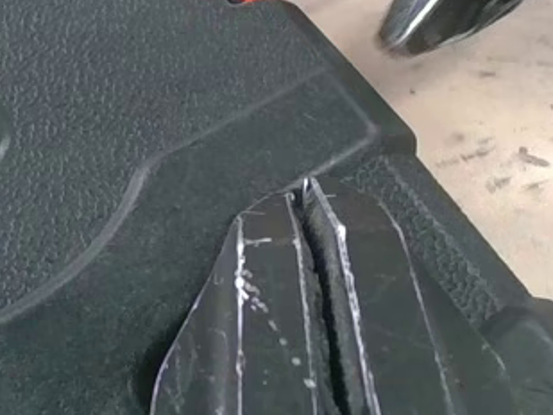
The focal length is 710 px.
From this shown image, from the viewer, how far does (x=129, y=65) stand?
4.57 inches

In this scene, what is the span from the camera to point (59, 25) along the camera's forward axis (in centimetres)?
11.9

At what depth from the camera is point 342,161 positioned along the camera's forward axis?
0.13 meters

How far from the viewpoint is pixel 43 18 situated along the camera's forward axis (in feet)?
0.39

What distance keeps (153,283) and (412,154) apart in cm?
7.2

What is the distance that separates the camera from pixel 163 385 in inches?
2.67

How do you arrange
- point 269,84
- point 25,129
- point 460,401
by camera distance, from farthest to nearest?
point 269,84 > point 25,129 > point 460,401

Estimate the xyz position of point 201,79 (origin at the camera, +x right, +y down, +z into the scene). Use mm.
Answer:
(-13, -23, 123)

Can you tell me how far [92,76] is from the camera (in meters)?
0.11

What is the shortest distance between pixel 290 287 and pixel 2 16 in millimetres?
79

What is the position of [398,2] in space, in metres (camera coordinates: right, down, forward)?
(0.026, -0.044, 0.151)

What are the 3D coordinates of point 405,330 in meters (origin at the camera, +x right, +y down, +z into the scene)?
(0.012, 0.011, 0.067)

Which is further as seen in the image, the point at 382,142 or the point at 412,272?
the point at 382,142

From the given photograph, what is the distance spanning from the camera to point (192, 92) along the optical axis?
12.1 centimetres

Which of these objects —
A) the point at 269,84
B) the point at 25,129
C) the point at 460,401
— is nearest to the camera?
the point at 460,401

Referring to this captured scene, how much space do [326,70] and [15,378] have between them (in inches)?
3.57

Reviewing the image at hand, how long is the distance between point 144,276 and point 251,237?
2.3cm

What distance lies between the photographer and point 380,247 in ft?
0.26

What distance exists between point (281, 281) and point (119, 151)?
4.8cm

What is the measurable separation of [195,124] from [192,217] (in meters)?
0.02

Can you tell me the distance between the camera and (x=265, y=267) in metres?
0.08

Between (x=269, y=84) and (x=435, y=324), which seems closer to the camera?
(x=435, y=324)

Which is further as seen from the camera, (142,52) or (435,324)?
(142,52)
